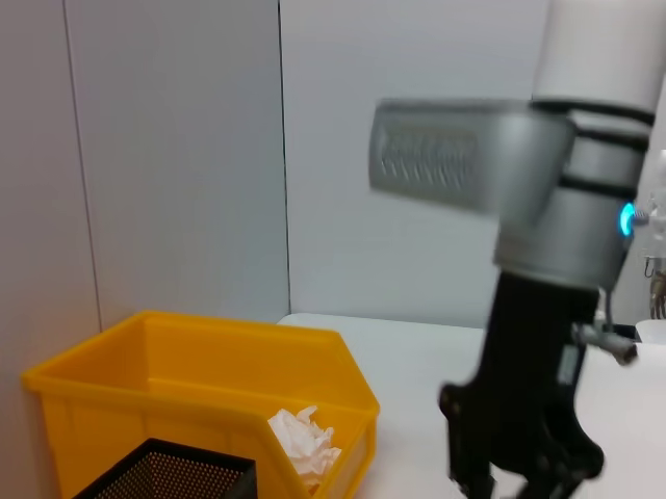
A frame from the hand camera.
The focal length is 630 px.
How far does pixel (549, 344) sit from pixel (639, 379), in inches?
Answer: Close to 17 in.
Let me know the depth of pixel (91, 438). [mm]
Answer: 434 mm from the camera.
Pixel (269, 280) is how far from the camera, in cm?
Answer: Depth: 84 cm.
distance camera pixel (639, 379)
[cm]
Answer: I'd estimate 67 cm.
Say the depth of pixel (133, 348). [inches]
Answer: 21 in.
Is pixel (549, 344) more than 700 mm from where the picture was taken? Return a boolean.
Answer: false
